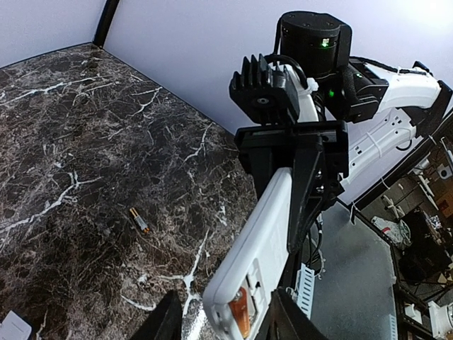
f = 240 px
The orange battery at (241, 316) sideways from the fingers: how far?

0.7 cm right

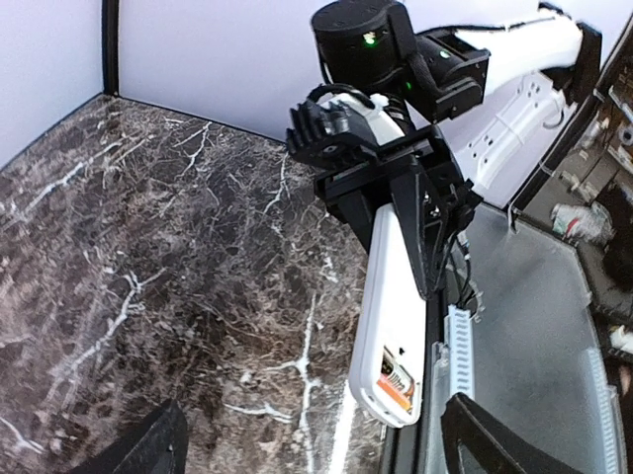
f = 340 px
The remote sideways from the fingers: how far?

3.7 cm right

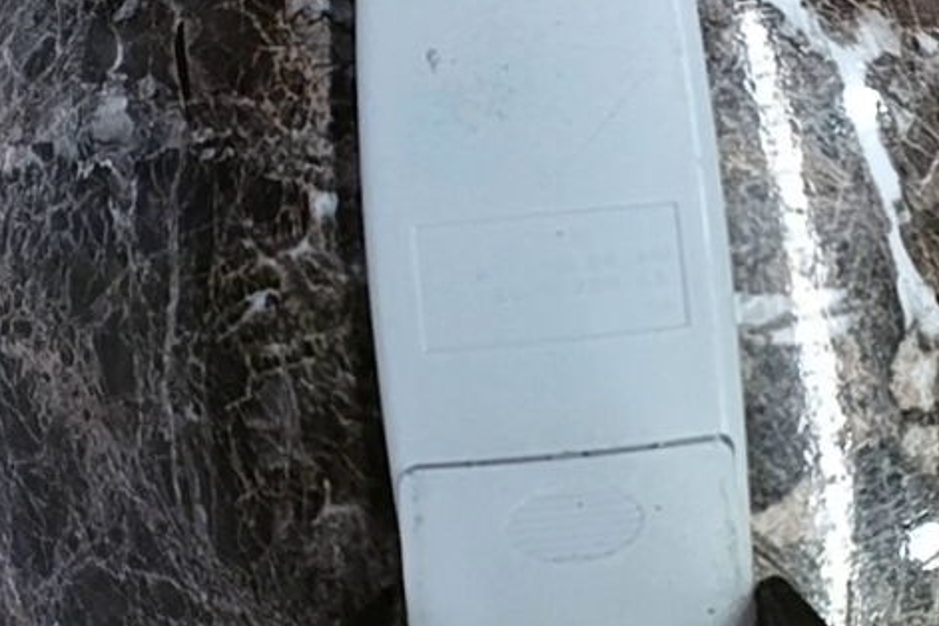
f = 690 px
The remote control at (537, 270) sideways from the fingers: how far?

0.7 cm left

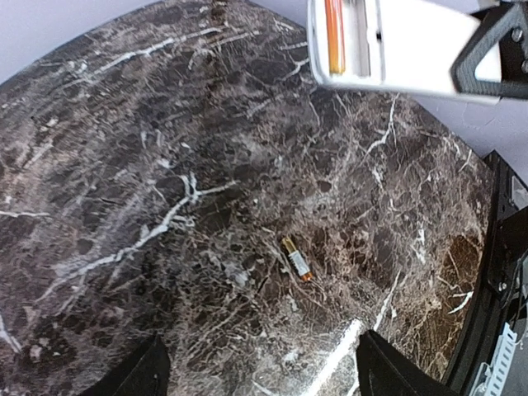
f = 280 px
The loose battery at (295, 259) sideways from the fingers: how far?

3.1 cm right

